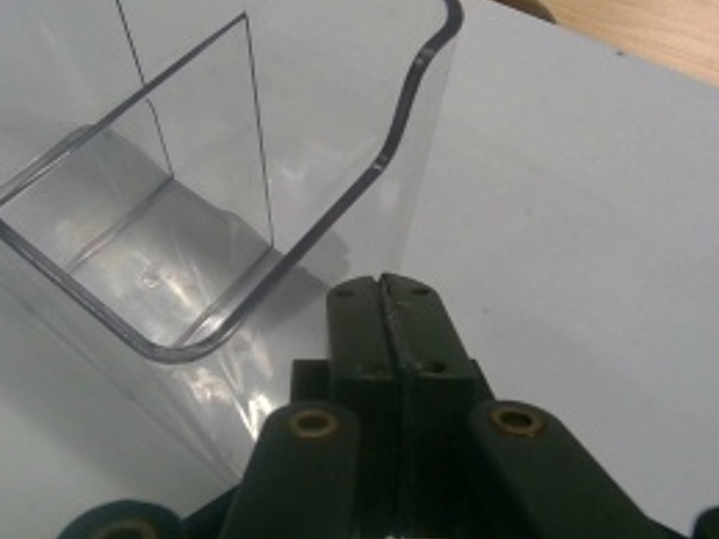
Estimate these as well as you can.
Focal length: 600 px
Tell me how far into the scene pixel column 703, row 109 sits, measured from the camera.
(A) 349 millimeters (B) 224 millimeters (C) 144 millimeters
B
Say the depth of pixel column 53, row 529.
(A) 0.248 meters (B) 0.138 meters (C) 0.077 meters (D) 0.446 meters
B
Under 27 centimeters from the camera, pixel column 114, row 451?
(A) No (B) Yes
B
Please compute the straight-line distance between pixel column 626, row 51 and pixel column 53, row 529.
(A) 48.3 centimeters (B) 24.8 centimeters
B
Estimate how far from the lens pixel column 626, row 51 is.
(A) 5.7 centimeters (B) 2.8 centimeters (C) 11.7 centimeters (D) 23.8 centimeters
D
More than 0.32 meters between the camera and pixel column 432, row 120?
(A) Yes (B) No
B
